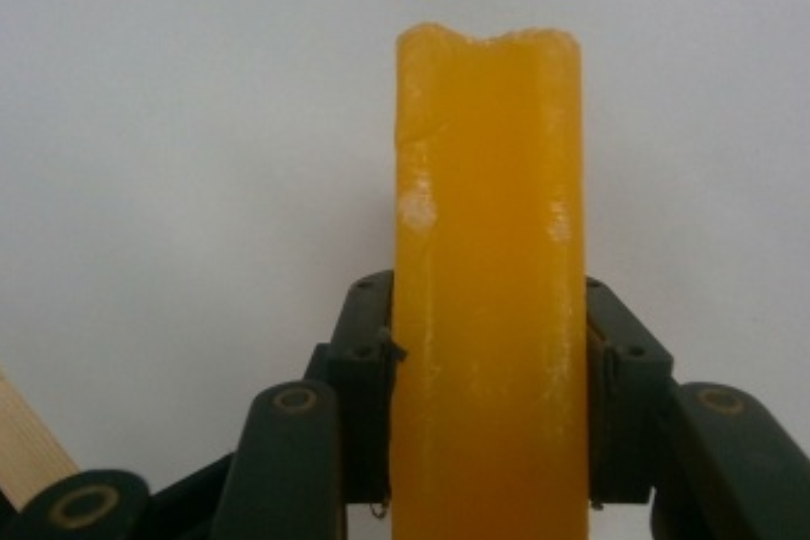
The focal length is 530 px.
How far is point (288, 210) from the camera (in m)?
0.17
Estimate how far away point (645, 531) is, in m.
0.17
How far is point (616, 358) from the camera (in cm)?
7.4
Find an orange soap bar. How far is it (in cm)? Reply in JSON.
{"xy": [490, 409], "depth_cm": 8.0}
